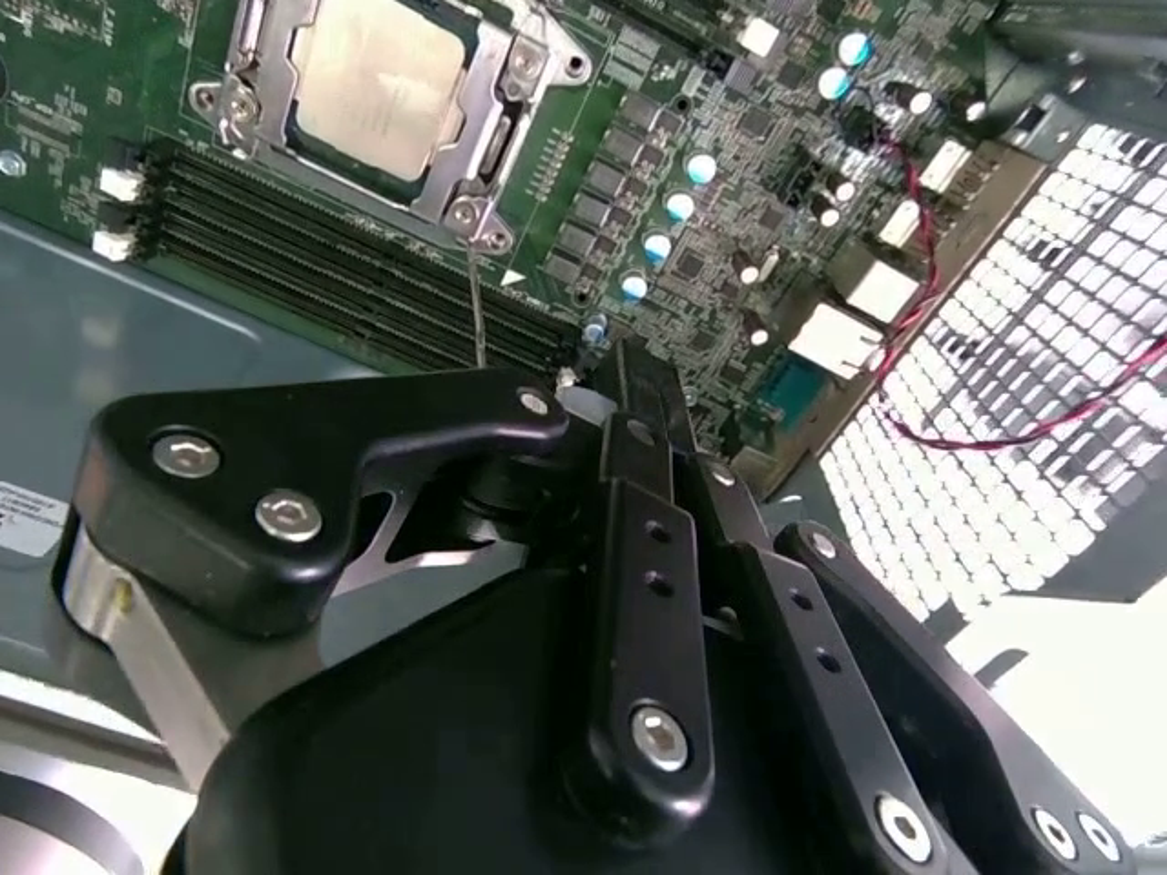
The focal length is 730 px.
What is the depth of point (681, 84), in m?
0.204
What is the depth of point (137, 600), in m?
0.071
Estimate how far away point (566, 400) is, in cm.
12.8
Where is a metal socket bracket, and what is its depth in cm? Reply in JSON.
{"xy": [489, 183], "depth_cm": 21.7}
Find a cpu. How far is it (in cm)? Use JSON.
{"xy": [376, 82], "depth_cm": 19.9}
